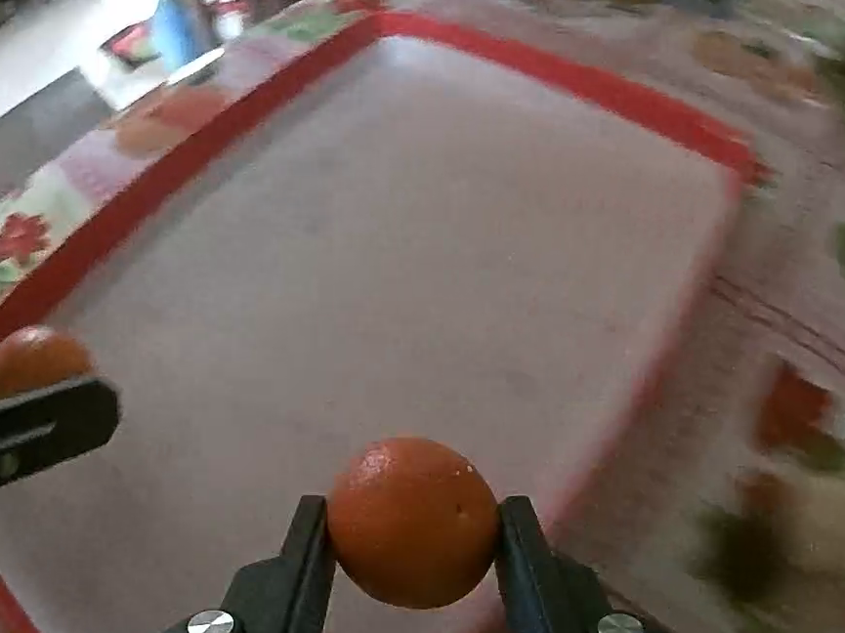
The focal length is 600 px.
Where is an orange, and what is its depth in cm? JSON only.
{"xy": [409, 516], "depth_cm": 10.2}
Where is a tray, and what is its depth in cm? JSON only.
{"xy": [442, 229], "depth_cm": 22.1}
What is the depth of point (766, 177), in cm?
22.6
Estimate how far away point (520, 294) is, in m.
0.202
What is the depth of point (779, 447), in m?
0.164
